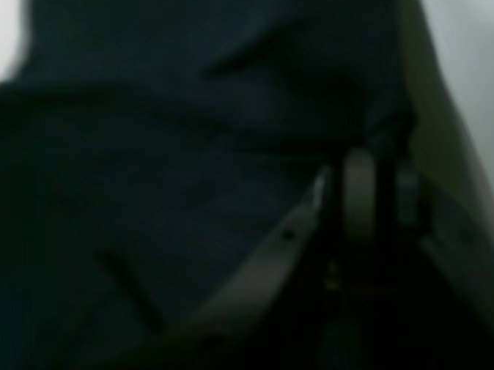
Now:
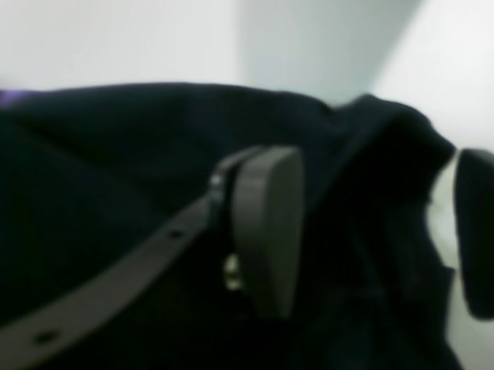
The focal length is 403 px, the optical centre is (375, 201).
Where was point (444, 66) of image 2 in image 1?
out of view
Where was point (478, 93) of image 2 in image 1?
out of view
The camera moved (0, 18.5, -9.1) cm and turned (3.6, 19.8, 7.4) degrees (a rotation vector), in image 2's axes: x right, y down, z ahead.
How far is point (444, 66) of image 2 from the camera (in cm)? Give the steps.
Same point in image 1: out of view, so can't triangulate
Estimated depth ≈ 21.6 cm
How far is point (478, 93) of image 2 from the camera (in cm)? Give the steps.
Same point in image 1: out of view, so can't triangulate
Estimated depth ≈ 21.5 cm
